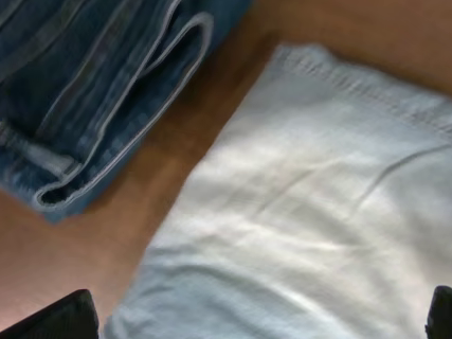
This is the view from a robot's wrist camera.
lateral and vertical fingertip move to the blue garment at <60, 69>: 13.8 centimeters to the left, then 4.1 centimeters up
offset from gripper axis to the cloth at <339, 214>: 4.7 centimeters to the right, then 4.1 centimeters down
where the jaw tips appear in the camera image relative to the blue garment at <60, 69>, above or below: below
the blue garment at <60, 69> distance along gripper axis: 17.0 centimeters
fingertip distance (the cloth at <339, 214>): 13.4 centimeters
